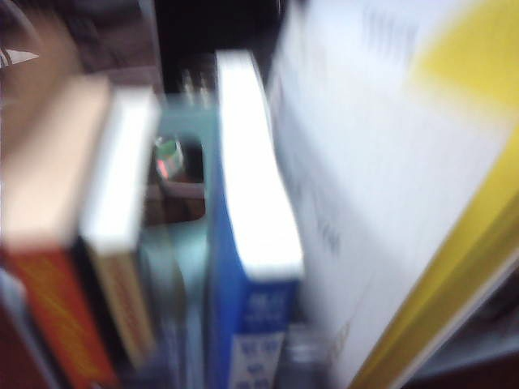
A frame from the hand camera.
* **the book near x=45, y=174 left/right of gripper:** left
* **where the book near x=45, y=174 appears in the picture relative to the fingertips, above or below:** above
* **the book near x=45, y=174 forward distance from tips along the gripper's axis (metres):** 0.061
